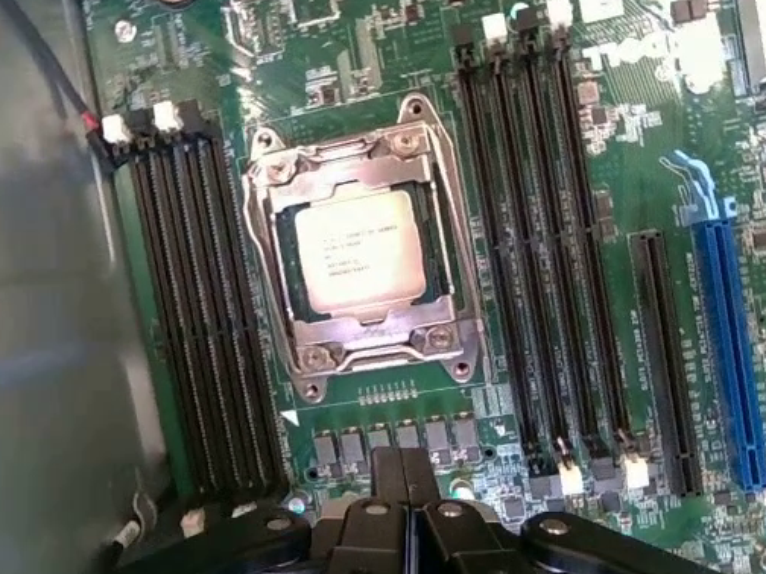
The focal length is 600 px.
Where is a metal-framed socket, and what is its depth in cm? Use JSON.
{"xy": [357, 363], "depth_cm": 21.6}
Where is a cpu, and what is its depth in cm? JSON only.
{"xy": [354, 251], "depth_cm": 21.1}
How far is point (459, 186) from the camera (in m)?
0.208
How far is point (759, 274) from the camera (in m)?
0.197
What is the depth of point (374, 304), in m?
0.211
